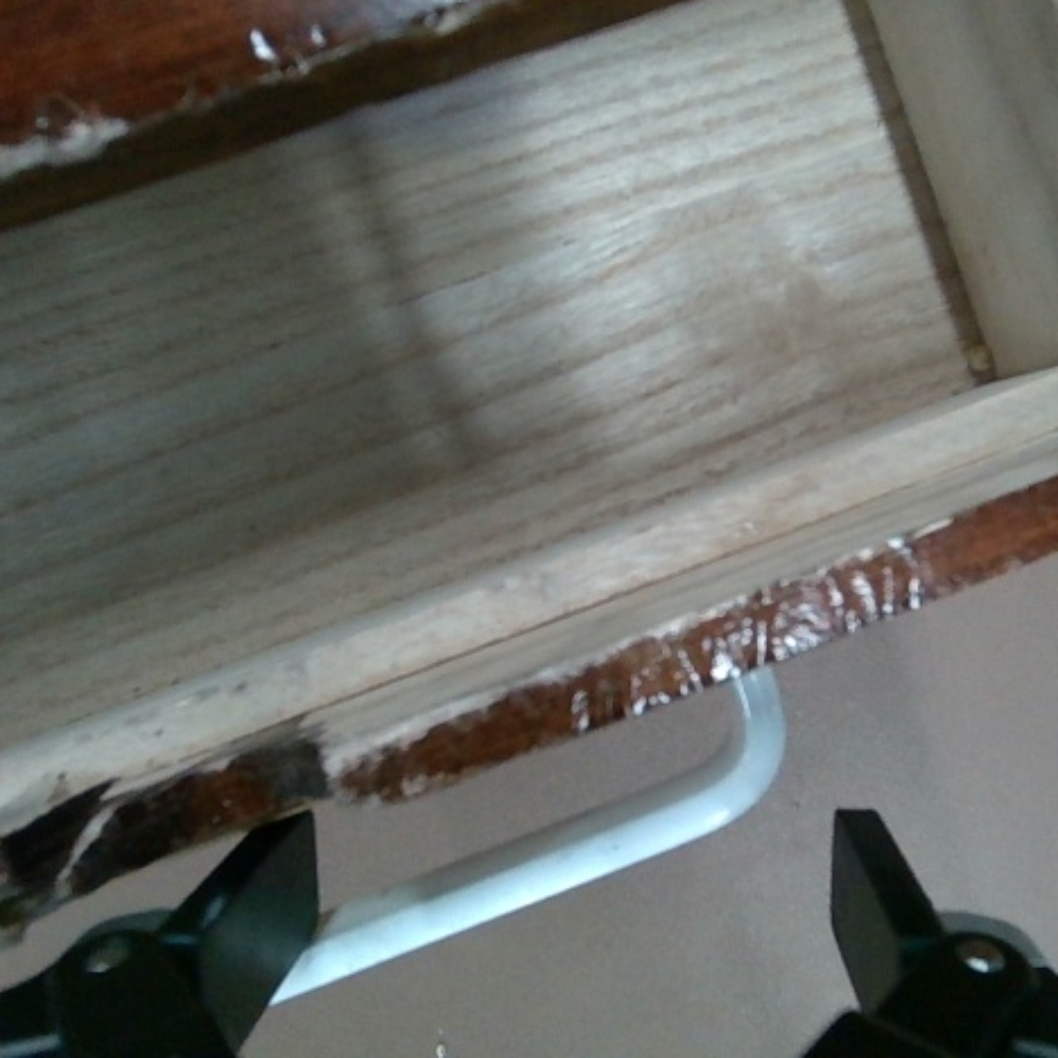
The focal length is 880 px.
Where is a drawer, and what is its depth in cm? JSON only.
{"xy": [369, 457], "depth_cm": 16.6}
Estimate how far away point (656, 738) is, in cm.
29.8
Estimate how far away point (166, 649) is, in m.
0.16
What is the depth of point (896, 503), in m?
0.13
